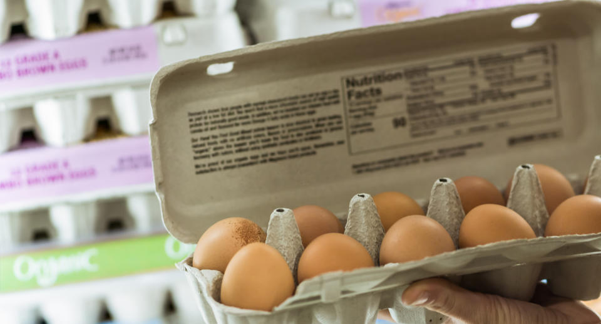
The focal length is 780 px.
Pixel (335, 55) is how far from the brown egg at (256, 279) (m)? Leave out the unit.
0.206
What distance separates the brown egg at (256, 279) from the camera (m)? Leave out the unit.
0.475
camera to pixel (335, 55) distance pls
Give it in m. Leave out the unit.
0.603
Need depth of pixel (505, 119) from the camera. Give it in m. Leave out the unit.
0.650
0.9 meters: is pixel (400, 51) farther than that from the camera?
no
